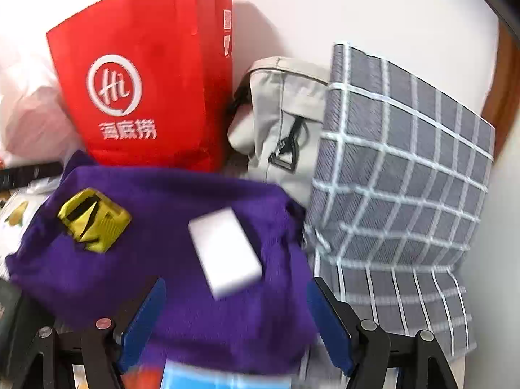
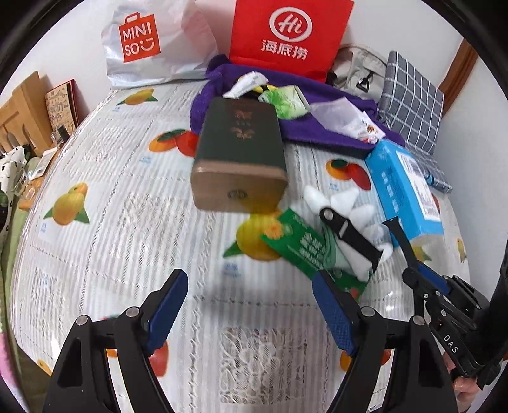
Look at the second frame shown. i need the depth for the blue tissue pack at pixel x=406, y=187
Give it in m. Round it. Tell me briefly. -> The camera is 0.19m from the blue tissue pack at pixel x=406, y=187.
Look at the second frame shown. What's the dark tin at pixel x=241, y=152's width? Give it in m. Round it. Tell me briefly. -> Roughly 0.08m.
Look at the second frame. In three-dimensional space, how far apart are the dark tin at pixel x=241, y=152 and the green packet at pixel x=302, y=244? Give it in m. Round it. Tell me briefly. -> They're about 0.11m apart.
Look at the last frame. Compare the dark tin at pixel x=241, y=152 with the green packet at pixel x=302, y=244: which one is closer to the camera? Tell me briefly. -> I'd say the dark tin.
